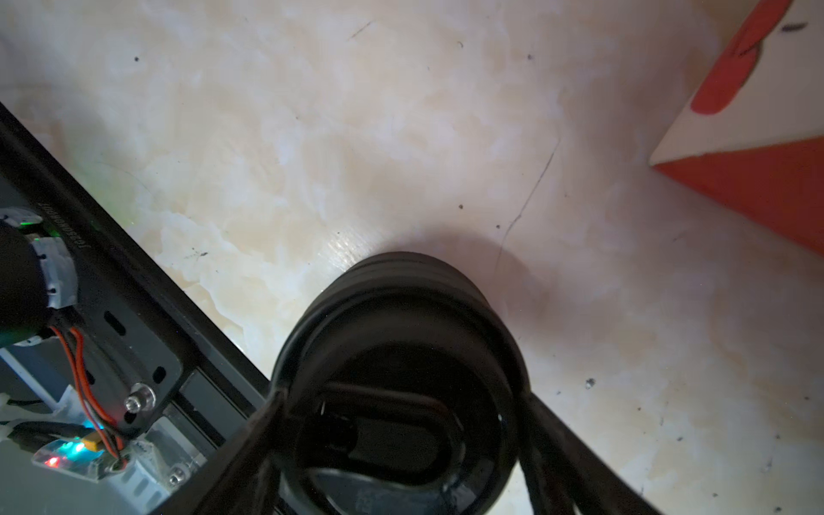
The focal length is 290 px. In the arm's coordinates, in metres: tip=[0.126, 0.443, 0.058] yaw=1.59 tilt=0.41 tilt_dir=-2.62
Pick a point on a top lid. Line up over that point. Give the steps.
Top lid: at (401, 366)
Spot straight below the gripper: (397, 409)
Error right in the picture ~ 0.003 m
Error up in the picture ~ 0.021 m
Picture right, in the arm's axes = (cos(yaw), sin(yaw)) = (cos(1.59), sin(1.59)) = (-0.019, 1.000)
Picture up, in the arm's axes = (-sin(yaw), cos(yaw)) = (-1.000, -0.019)
Move = error right * picture right + error up * picture up = 0.003 * (-0.019, 1.000) + 0.021 * (-1.000, -0.019) = (-0.021, 0.003) m
Goal = tip + move = (0.126, 0.443) + (-0.021, 0.003) = (0.105, 0.446) m
Distance to move = sqrt((-0.021)**2 + 0.003**2) = 0.021 m
Lined up before the move (within 0.02 m)? 0.021 >= 0.02, so no
